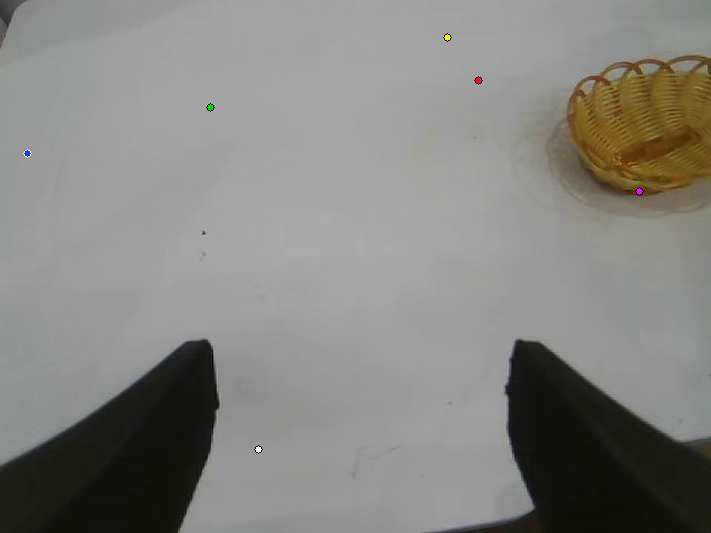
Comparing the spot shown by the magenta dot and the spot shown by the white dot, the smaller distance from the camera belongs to the spot shown by the white dot.
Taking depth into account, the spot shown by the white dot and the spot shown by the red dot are 36.3 cm apart.
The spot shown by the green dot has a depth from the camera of 50.0 cm.
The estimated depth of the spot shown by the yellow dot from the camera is 55.2 cm.
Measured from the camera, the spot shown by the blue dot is 47.1 cm away.
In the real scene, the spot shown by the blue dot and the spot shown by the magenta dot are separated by 48.0 cm, point to point.
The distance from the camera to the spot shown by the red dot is 51.6 cm.
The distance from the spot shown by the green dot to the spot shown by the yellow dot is 23.3 cm.
